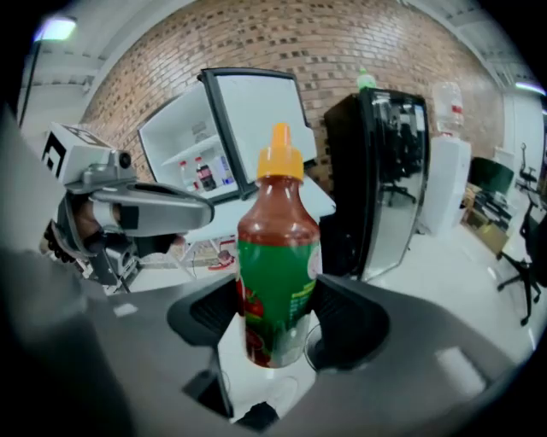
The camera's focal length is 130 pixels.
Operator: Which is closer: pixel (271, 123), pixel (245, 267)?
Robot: pixel (245, 267)
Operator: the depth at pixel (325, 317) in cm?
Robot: 6.7 cm
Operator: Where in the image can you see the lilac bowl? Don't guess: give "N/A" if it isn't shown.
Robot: N/A
